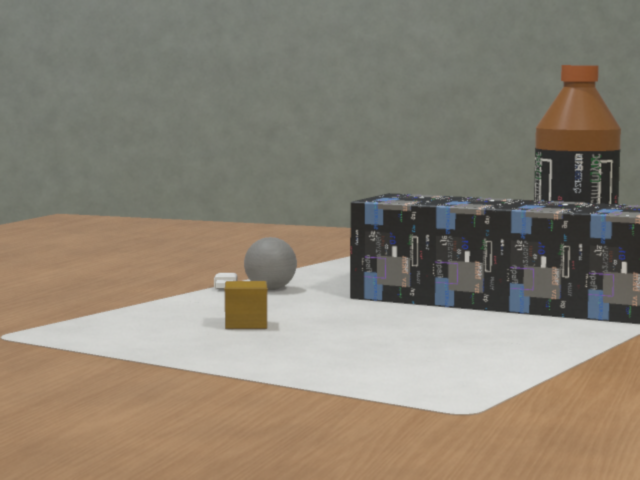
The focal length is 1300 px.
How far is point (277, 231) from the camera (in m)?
1.334
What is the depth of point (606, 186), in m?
1.051
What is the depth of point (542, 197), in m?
1.066
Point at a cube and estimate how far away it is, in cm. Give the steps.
Position in the image: (245, 305)
Edge pixels: (246, 281), (246, 328)
Span in pixels = 328 - 281 = 47 px
Physical span ~ 3.0 cm
Distance = focal length * physical span / span in pixels = 1300 * 3.0 / 47 = 83.0 cm
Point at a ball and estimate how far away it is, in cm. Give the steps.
Position in the image: (270, 262)
Edge pixels: (248, 251), (293, 274)
Span in pixels = sqrt((293 - 248)**2 + (274 - 251)**2) = 51 px
Physical span ~ 3.8 cm
Distance = focal length * physical span / span in pixels = 1300 * 3.8 / 51 = 96.9 cm
